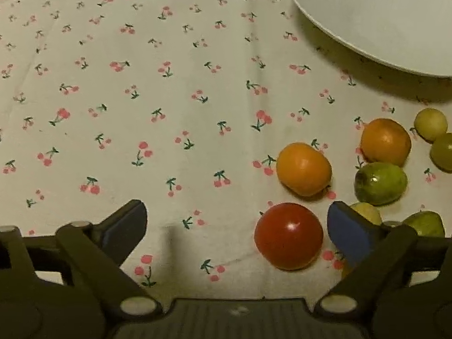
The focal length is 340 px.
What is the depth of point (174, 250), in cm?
18.2
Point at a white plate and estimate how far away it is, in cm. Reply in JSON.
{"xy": [375, 7], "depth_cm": 34.7}
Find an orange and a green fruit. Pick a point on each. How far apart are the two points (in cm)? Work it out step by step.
Orange: at (302, 168), depth ≈ 19.5 cm
Green fruit: at (380, 184), depth ≈ 19.7 cm
Gap across the image ≈ 5.3 cm
Depth gap = 19.7 - 19.5 = 0.2 cm
Total distance = sqrt(gap across the image^2 + depth gap^2) = sqrt(5.3^2 + 0.2^2) = 5.3 cm
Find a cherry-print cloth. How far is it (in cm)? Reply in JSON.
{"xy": [55, 104], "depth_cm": 24.1}
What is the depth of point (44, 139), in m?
0.22
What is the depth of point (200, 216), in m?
0.20
